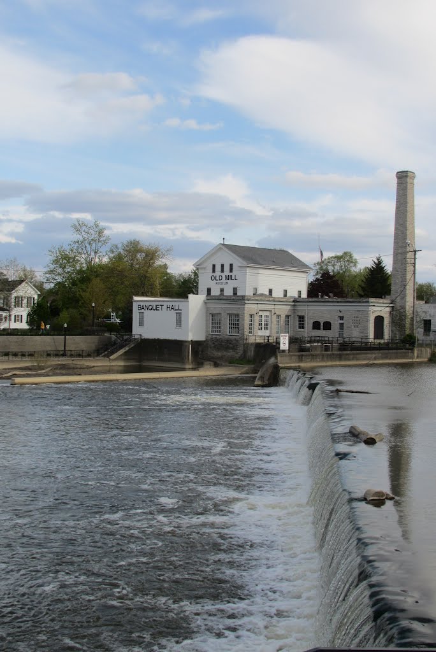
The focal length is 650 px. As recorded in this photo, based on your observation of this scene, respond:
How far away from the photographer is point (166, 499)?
14.8 m

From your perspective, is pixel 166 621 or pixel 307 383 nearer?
pixel 166 621

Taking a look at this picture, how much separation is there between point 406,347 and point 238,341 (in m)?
12.8

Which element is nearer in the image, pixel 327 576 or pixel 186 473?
pixel 327 576

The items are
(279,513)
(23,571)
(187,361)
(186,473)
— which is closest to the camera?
(23,571)

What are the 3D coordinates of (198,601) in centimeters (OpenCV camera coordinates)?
(-30, 424, 997)

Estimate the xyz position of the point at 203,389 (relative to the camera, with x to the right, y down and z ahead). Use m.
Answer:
(-0.81, 3.58, 36.53)

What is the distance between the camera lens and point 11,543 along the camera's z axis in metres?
12.1

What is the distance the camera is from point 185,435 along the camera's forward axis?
72.9 ft

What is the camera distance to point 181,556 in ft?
38.0

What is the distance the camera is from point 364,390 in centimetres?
2802

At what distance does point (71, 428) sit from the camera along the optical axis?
77.9 feet

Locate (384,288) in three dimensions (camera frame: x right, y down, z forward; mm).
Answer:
(20516, -4668, 79750)

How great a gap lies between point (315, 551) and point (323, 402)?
39.7 ft

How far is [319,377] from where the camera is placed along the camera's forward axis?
3419 cm

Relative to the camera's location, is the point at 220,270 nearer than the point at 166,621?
No

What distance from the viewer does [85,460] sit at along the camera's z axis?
1864 centimetres

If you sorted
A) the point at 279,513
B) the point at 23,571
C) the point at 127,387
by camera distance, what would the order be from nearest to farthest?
the point at 23,571 < the point at 279,513 < the point at 127,387

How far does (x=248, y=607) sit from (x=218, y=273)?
4888 centimetres

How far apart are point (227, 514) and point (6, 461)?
7.77m

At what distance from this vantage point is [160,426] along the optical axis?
79.3 ft

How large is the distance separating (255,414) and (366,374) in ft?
40.3

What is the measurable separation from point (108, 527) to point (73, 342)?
1726 inches
